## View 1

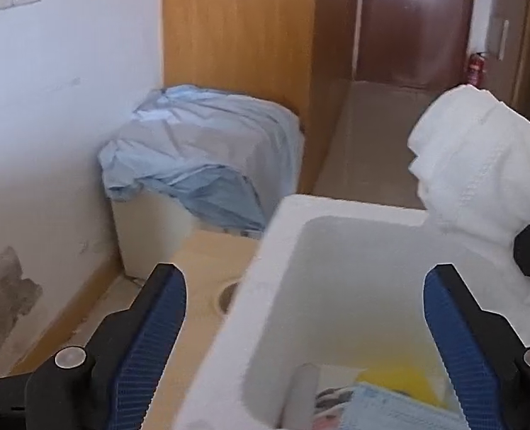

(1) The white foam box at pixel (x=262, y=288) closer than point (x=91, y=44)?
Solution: Yes.
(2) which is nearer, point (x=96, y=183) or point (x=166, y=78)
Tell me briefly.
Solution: Point (x=96, y=183) is in front.
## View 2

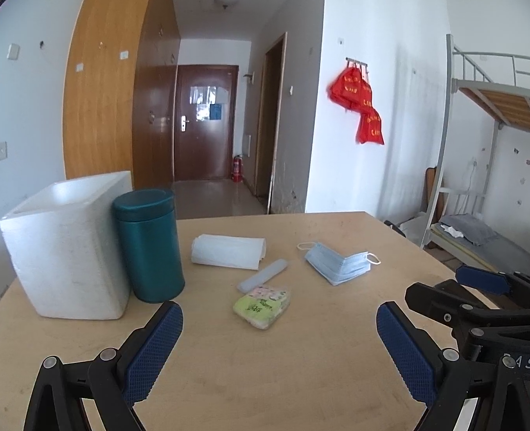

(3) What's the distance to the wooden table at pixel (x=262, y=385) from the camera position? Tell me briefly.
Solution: Estimated at 0.20 m.
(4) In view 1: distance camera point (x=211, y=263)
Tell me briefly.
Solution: Depth: 0.47 m.
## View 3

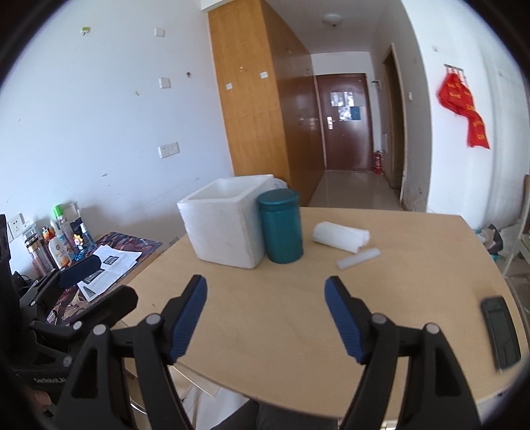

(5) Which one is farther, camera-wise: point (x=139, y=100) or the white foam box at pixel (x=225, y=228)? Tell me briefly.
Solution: Point (x=139, y=100) sits farther back.
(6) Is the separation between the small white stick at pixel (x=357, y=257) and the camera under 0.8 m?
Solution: Yes.
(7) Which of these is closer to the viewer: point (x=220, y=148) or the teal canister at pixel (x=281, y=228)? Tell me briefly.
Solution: The closer one is the teal canister at pixel (x=281, y=228).
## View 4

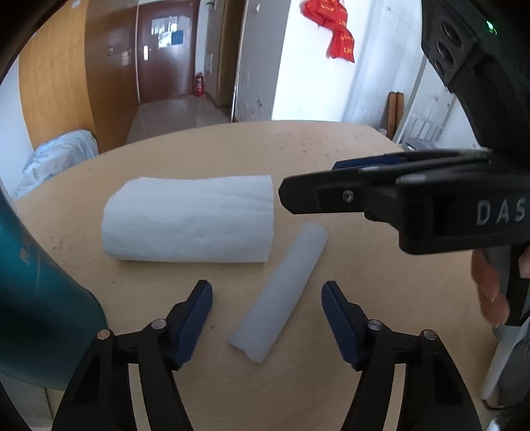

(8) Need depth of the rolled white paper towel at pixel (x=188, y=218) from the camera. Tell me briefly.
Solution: The camera is 0.12 m from the rolled white paper towel at pixel (x=188, y=218).
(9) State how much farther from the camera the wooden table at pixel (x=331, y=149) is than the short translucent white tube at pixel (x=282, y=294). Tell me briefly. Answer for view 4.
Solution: About 0.15 m further away.
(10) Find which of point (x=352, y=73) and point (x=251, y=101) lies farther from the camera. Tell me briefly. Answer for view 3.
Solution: Probably point (x=352, y=73).
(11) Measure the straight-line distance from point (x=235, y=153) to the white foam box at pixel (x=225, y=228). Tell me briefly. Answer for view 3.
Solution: Approximately 1.67 m.
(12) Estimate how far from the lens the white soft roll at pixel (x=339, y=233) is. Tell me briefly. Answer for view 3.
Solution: Around 0.45 m.
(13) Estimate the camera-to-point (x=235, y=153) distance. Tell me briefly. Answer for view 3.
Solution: Depth: 1.90 m.
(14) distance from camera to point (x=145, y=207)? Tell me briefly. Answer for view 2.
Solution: Looks like 0.26 m.
